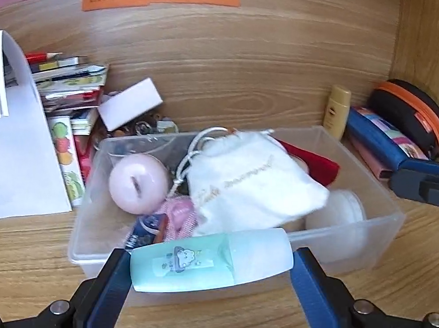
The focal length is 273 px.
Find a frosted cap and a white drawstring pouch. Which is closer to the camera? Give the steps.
Frosted cap: pixel (262, 255), depth ≈ 11.4 cm
White drawstring pouch: pixel (257, 184), depth ≈ 19.4 cm
Comparison: 11.4 < 19.4
Closer: frosted cap
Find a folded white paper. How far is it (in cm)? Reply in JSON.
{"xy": [4, 162], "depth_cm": 23.4}
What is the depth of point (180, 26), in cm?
31.9
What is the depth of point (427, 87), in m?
0.34
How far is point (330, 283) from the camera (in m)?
0.09
